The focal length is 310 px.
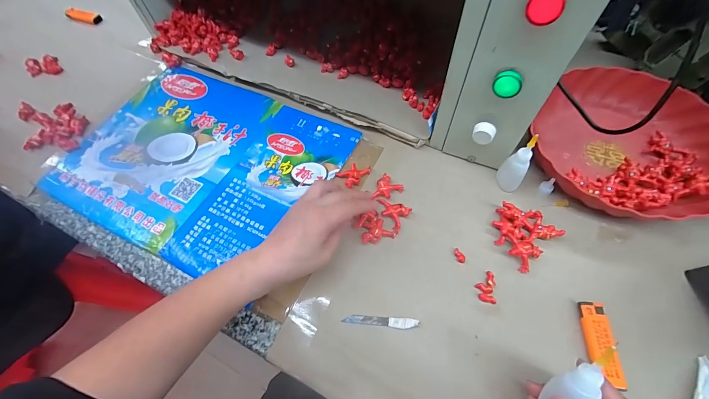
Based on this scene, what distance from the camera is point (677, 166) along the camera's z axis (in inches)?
15.70

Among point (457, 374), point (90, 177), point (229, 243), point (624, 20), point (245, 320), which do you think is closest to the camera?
point (457, 374)

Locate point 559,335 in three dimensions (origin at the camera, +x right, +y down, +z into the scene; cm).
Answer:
(21.2, 14.1, 31.6)

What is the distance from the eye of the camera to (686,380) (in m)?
0.294

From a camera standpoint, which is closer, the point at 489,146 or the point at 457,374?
the point at 457,374

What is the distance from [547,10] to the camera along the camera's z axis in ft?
0.813

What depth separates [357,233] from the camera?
38.1 cm

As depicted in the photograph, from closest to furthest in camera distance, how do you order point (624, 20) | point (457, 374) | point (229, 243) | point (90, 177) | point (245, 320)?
point (457, 374) → point (245, 320) → point (229, 243) → point (90, 177) → point (624, 20)

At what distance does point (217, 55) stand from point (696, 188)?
72.8 centimetres

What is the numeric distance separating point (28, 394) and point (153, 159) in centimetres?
31.8

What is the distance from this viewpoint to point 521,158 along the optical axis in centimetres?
37.3

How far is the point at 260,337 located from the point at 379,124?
322 millimetres

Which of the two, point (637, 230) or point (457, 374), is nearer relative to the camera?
point (457, 374)

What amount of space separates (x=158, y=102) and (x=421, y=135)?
44.6 centimetres

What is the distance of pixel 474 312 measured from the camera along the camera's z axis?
34.0 centimetres

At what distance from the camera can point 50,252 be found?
0.630 meters

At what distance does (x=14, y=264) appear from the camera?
22.54 inches

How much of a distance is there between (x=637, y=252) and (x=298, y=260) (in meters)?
0.396

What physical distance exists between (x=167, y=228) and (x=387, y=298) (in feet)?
0.979

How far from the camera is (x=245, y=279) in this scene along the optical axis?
0.286m

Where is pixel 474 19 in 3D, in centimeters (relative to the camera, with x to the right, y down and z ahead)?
(11.5, -17.2, 29.2)

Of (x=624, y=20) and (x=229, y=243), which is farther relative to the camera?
(x=624, y=20)

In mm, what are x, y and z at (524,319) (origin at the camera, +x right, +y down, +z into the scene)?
(184, 130, 331)
